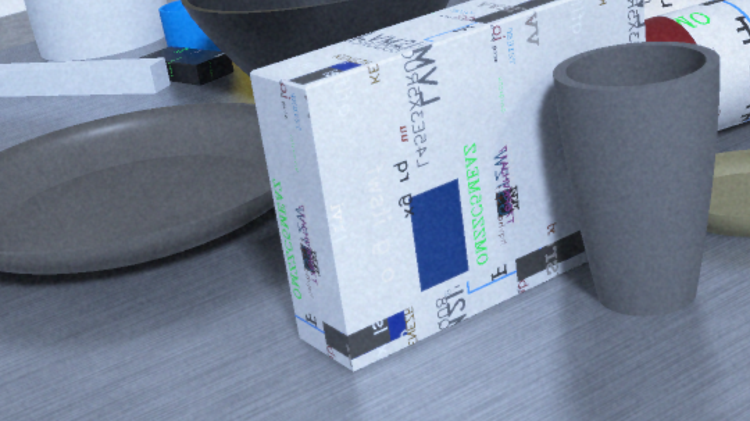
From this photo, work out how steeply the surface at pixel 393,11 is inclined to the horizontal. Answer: around 62°
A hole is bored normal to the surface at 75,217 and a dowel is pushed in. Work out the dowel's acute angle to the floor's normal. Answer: around 0°
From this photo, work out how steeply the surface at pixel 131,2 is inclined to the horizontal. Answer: around 88°
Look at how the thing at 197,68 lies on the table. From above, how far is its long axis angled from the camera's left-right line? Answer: around 43°
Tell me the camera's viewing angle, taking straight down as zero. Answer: around 68°
